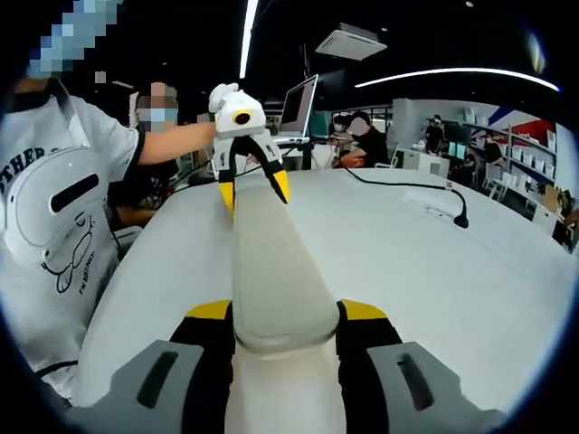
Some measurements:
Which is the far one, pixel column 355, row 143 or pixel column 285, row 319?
Pixel column 355, row 143.
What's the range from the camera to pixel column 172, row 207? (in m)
~0.38 m.
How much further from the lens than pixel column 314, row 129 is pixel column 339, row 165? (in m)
~0.43 m.
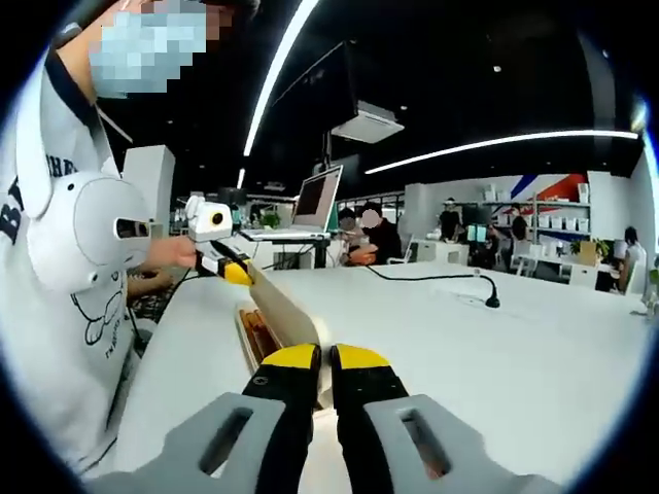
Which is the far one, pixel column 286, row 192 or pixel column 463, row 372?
Pixel column 286, row 192.
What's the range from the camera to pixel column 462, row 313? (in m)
~0.34 m.
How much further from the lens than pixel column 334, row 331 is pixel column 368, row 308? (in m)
~0.10 m.
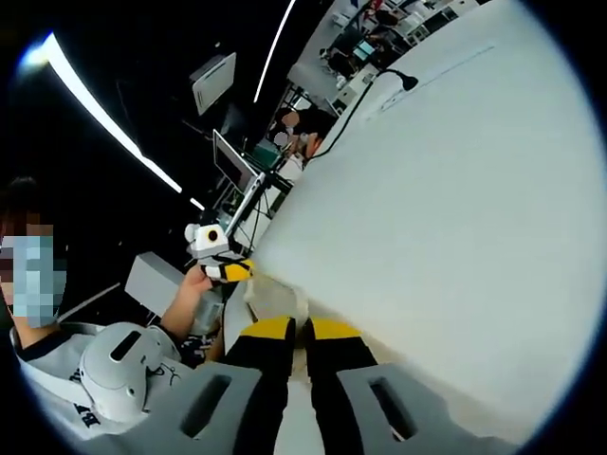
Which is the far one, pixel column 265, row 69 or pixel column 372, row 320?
Pixel column 265, row 69.
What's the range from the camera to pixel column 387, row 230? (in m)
~0.15 m.
